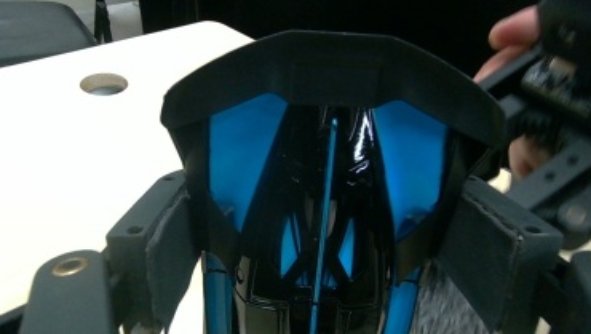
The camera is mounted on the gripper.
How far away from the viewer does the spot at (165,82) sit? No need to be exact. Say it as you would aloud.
Forty-one centimetres.
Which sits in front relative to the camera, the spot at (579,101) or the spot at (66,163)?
The spot at (579,101).
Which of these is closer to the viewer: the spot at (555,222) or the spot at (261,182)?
The spot at (261,182).
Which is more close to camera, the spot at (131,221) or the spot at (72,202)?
The spot at (131,221).
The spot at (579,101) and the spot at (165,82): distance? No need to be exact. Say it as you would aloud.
Thirty-nine centimetres.
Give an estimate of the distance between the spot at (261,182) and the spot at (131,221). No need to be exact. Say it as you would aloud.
Three centimetres.
